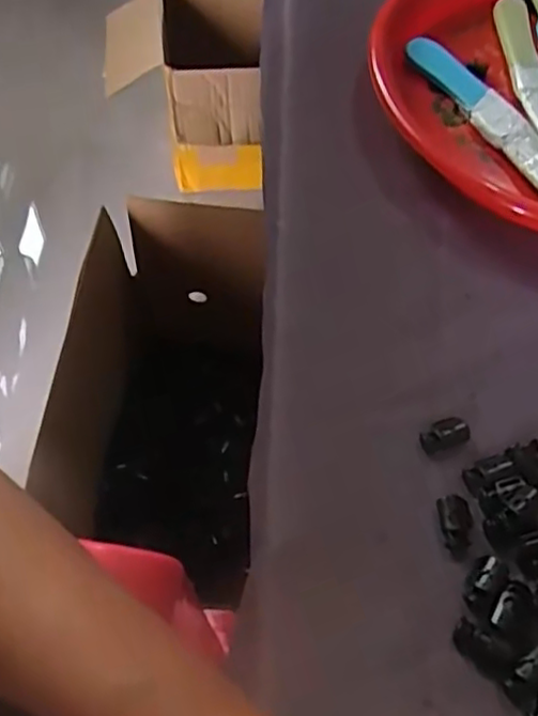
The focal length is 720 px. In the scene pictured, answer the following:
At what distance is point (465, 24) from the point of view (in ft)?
1.53

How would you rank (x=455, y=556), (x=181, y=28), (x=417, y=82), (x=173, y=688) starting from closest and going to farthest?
(x=173, y=688) < (x=455, y=556) < (x=417, y=82) < (x=181, y=28)

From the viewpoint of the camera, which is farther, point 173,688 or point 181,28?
point 181,28

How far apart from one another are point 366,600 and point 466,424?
88 millimetres

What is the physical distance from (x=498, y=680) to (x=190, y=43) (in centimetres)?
110.5

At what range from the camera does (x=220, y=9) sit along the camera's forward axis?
109.3 centimetres

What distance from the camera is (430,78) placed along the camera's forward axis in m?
0.44

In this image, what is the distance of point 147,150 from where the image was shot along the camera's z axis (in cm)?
114.2

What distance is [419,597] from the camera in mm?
282

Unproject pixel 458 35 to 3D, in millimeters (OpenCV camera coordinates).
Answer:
(126, -214, 466)

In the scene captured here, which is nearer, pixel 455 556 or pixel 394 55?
pixel 455 556

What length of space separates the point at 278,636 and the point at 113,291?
542 mm

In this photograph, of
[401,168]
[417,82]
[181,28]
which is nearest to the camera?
[401,168]

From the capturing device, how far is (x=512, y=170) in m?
0.40

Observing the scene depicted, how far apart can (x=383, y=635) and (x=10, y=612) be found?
0.13m

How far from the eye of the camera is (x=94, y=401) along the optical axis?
79.2 cm

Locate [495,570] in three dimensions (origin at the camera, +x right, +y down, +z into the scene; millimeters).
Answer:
(87, 82, 283)

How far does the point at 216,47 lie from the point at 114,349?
0.64 metres

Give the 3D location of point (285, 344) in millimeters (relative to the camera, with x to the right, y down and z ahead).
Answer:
(8, -7, 348)

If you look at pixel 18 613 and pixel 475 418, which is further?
pixel 475 418

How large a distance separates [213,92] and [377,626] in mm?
799

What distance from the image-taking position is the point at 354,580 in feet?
0.94

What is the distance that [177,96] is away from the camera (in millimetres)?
919
